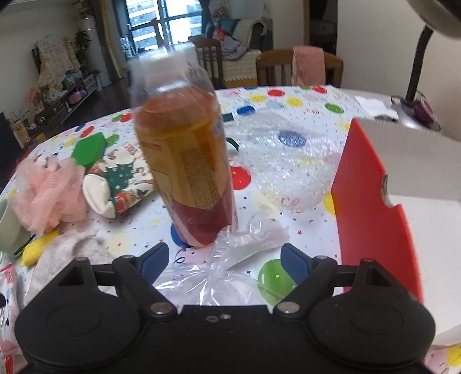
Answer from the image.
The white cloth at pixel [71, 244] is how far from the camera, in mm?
182 mm
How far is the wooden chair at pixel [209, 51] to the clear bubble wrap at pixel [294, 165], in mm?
1546 mm
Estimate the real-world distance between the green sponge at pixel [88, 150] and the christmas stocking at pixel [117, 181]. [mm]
122 mm
